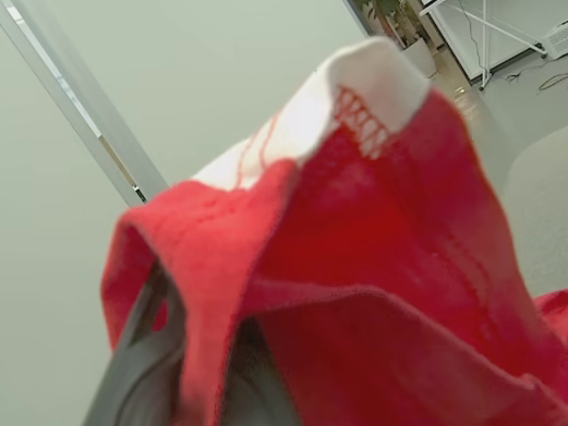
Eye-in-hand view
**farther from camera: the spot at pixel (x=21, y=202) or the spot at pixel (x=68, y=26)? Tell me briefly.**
the spot at pixel (x=68, y=26)

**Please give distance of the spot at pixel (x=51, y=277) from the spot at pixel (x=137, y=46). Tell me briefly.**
Close to 18.0 inches.

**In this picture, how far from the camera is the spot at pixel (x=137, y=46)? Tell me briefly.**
34.6 inches, roughly.

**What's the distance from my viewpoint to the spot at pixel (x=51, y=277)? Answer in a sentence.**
That's 23.6 inches.

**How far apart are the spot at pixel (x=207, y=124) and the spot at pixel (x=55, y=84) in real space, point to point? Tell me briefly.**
roughly 11.2 inches

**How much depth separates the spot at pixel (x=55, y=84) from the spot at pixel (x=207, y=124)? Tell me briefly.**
Approximately 8.1 inches.

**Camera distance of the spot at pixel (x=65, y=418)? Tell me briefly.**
Maybe 21.7 inches.

